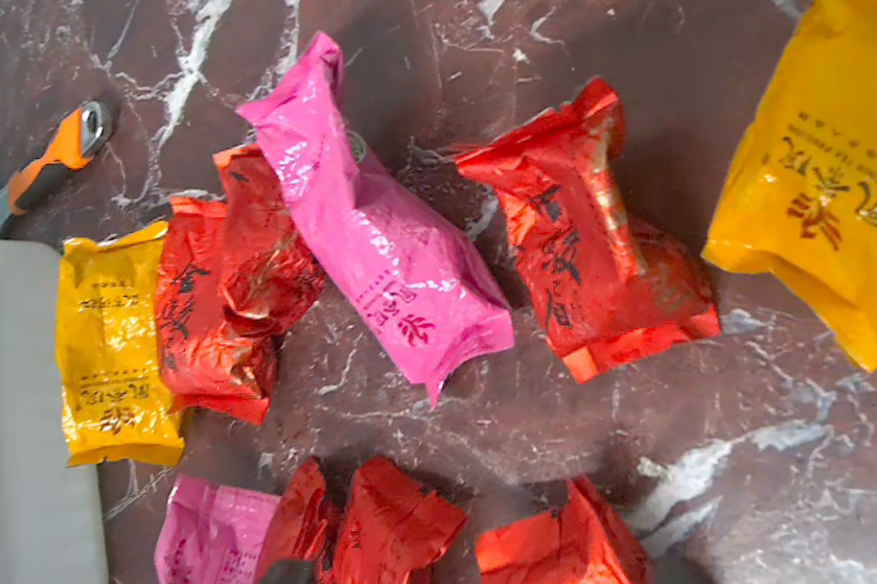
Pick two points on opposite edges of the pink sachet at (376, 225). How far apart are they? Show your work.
True span: about 11.8 cm
Opposite edges: (279, 81), (467, 359)
Span in the image = sqrt((467 - 279)^2 + (359 - 81)^2) = 336 px
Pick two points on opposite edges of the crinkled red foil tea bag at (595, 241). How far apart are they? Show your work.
True span: about 7.9 cm
Opposite edges: (531, 120), (654, 353)
Span in the image = sqrt((654 - 531)^2 + (353 - 120)^2) = 263 px
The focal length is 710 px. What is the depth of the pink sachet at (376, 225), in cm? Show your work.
Depth = focal length * true span / span in the image = 710 * 11.8 / 336 = 24.9 cm
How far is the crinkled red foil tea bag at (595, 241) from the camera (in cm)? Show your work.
Depth = focal length * true span / span in the image = 710 * 7.9 / 263 = 21.3 cm
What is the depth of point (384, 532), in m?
0.26
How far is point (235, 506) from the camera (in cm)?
31.8
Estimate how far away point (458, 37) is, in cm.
27.3
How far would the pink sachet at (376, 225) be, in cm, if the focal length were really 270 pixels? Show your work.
Depth = focal length * true span / span in the image = 270 * 11.8 / 336 = 9.5 cm
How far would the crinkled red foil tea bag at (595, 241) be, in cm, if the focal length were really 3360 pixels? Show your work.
Depth = focal length * true span / span in the image = 3360 * 7.9 / 263 = 100.9 cm
